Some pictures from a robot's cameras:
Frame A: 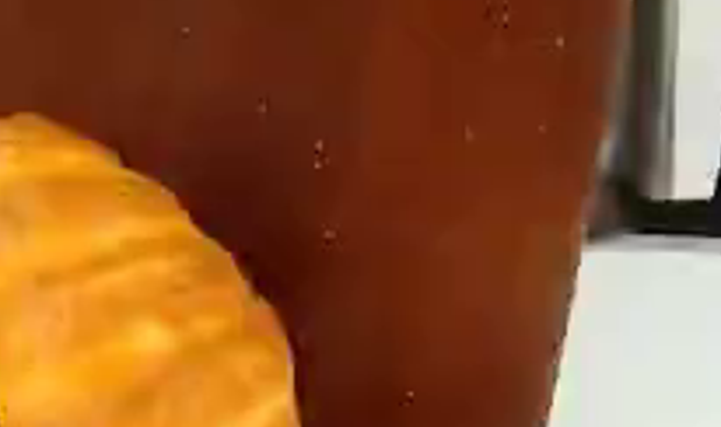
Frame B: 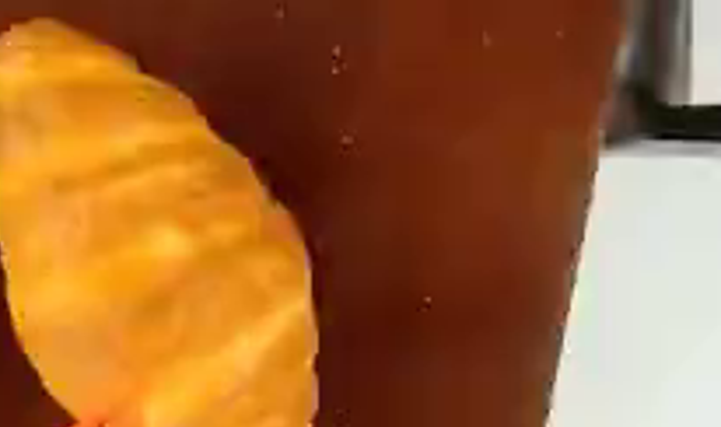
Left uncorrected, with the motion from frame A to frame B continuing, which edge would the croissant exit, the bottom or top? top
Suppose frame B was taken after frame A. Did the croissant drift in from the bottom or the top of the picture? the bottom
